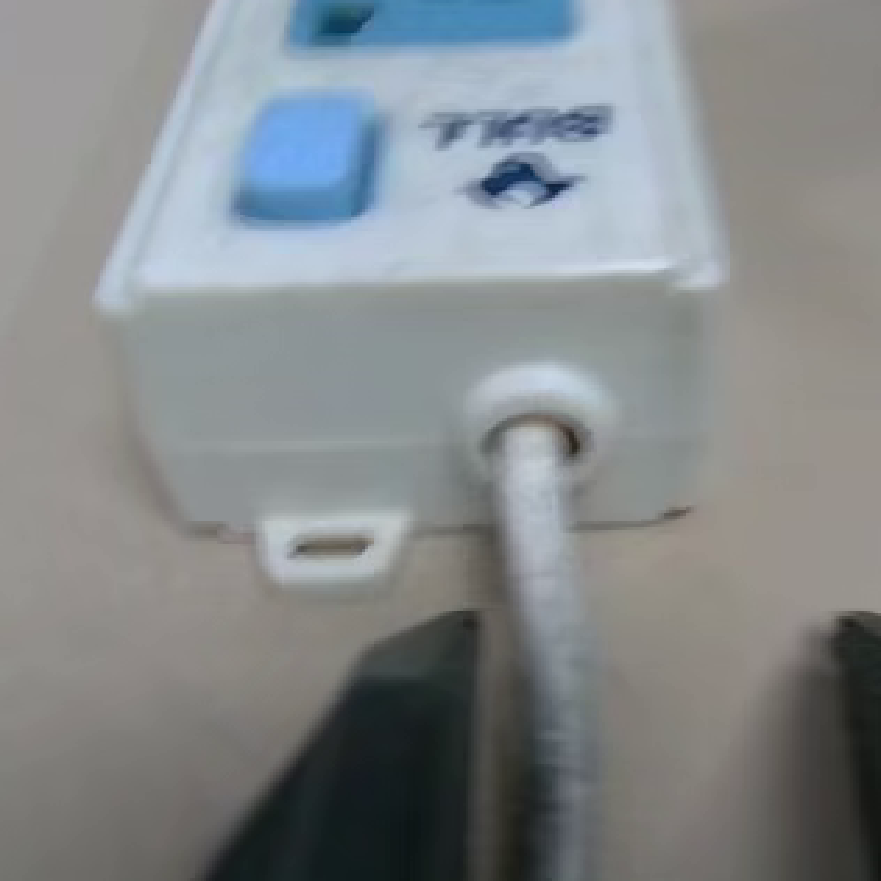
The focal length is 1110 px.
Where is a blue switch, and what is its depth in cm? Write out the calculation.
Location: (308, 160)
Endpoints: (241, 157), (374, 157)
Size in the image = 374 - 241 = 133 px
Physical size ≈ 1.3 cm
Distance = focal length * physical size / size in the image = 1110 * 1.3 / 133 = 10.8 cm
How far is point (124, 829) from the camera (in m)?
0.099
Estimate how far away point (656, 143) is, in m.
0.112
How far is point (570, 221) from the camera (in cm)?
10.3
